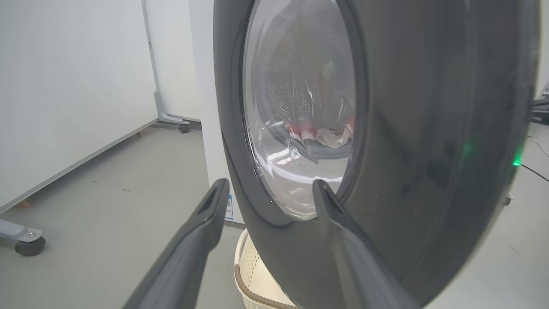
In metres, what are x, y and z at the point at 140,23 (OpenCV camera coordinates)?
(-0.647, -0.696, 0.988)

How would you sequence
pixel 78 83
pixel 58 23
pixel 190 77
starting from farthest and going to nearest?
pixel 190 77 → pixel 78 83 → pixel 58 23

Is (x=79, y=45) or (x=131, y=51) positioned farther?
(x=131, y=51)

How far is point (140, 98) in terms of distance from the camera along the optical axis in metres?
1.102

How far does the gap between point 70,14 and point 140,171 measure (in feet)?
2.037

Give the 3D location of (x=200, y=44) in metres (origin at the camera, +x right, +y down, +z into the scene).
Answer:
(-0.146, -0.246, 0.420)

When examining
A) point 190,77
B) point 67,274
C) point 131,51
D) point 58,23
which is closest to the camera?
point 67,274

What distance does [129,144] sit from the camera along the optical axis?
3.683 ft

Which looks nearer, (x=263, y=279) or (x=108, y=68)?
(x=263, y=279)

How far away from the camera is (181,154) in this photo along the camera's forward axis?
1.069 m

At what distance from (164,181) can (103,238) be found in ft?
1.000

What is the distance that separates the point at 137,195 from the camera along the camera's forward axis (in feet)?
2.608

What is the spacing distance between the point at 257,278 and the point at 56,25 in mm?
1042

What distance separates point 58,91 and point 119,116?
0.280 metres

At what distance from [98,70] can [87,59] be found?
0.057 meters

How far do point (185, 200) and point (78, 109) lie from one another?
559 mm

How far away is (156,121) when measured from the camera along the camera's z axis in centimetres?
125.8

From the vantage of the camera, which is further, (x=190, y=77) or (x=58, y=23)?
(x=190, y=77)

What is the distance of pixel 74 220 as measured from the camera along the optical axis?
0.661 m

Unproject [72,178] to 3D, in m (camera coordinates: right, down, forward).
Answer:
(-0.833, 0.052, 0.847)

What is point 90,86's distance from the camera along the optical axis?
0.824m

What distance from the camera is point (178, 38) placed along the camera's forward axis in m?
1.040

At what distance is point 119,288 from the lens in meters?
0.500
